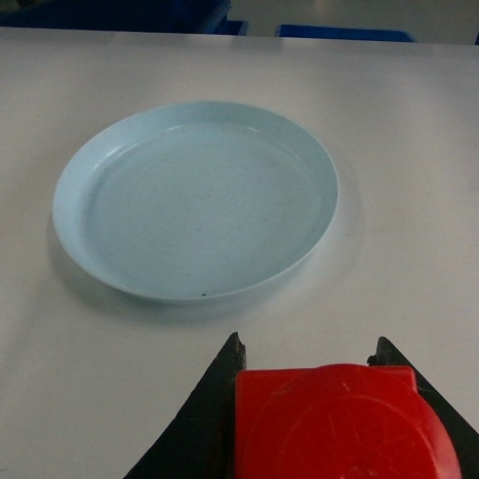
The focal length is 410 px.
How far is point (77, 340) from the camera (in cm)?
22.2
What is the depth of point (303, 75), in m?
0.399
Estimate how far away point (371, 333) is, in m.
0.228
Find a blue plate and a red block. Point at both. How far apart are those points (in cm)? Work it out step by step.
Blue plate: pixel (196, 200), depth ≈ 28.3 cm
Red block: pixel (340, 432), depth ≈ 6.0 cm
Difference across the image ≈ 8.8 cm
Depth difference = 28.3 - 6.0 = 22.3 cm
Total distance = √(difference across the image² + depth difference²) = √(8.8² + 22.3²) = 24.0 cm
